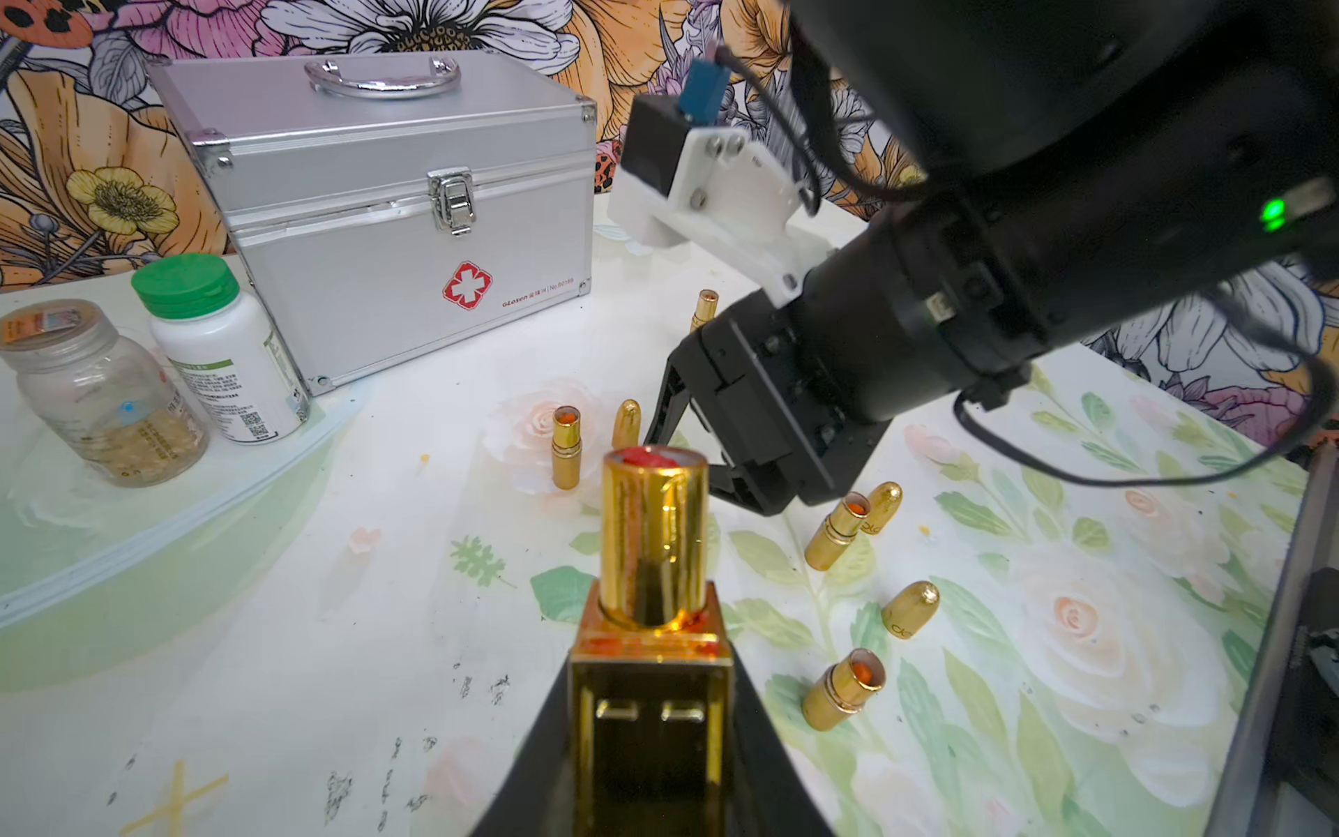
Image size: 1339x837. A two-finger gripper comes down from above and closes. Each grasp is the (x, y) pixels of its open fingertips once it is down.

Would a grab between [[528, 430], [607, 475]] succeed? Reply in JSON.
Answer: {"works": true}

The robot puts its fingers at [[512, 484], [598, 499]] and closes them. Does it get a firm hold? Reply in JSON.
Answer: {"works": false, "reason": "misses"}

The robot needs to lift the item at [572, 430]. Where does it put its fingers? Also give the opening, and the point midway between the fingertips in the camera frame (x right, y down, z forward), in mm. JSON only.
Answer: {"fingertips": [[537, 452], [598, 451]], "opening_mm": 39, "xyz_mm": [-57, 29, 306]}

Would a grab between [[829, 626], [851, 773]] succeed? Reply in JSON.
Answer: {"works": true}

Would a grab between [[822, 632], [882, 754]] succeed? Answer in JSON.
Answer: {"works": true}

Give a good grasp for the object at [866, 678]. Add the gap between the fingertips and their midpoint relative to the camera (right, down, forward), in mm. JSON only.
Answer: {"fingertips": [[809, 650], [871, 739]], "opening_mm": 42, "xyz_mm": [89, 132, 229]}

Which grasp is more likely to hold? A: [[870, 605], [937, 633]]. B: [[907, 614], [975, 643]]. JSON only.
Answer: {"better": "A", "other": "finger_hits_object"}

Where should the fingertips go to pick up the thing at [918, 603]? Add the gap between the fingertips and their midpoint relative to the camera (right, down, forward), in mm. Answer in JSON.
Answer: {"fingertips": [[875, 586], [931, 649]], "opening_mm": 40, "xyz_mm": [147, 118, 280]}

